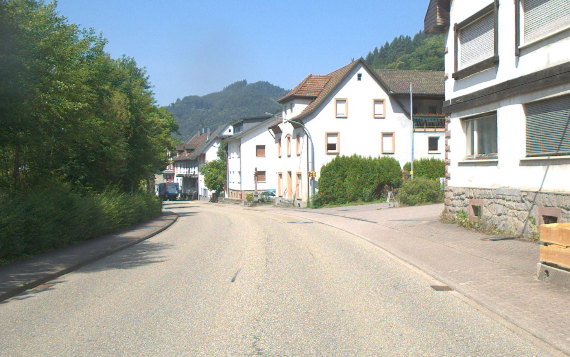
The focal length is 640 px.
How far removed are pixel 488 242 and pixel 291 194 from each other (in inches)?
1661

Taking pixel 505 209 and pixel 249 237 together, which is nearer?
pixel 505 209

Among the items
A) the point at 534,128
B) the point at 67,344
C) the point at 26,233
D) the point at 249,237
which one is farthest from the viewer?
the point at 249,237

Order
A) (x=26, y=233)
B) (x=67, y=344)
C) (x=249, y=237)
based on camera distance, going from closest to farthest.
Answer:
(x=67, y=344), (x=26, y=233), (x=249, y=237)

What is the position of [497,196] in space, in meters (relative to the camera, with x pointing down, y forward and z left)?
(0.47, 17.84, -6.06)

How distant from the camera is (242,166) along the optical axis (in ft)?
252

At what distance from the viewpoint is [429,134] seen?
5550cm

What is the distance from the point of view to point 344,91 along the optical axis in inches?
2106

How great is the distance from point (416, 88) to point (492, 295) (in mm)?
47768

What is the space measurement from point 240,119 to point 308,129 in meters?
26.8

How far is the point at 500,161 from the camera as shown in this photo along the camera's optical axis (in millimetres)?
17569

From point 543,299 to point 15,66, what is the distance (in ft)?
35.1

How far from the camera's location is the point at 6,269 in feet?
42.6

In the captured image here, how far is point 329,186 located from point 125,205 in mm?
24523

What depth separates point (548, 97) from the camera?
49.4 ft

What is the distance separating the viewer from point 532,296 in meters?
8.57

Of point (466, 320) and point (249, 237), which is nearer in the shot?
point (466, 320)

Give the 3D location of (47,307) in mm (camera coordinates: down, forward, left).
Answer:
(1746, 9251, 3379)

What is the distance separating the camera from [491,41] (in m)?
18.3

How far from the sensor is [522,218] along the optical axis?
641 inches

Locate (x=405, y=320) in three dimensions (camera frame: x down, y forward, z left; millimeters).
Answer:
(1629, 7582, -1456)

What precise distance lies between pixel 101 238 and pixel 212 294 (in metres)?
12.7

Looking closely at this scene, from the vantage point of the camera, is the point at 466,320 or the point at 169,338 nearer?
the point at 169,338
